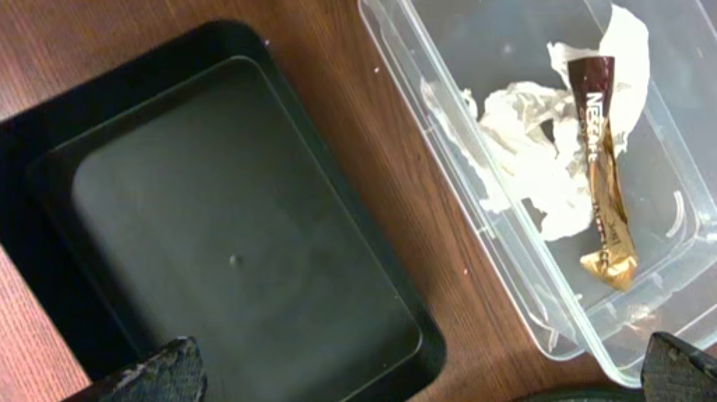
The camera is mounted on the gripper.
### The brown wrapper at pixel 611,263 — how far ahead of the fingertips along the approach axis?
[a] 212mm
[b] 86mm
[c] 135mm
a

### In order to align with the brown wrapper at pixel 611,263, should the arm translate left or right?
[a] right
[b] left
a

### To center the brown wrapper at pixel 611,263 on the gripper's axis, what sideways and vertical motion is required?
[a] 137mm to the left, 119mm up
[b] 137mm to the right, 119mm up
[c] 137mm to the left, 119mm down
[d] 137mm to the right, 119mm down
d

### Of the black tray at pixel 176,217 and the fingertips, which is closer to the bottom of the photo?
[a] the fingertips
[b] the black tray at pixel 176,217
a

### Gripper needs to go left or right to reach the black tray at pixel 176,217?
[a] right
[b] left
b

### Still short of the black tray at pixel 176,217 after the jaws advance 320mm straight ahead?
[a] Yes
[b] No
b

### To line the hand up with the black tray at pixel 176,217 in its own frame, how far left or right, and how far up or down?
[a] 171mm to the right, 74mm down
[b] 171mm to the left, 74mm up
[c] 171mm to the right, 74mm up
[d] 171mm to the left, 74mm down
d

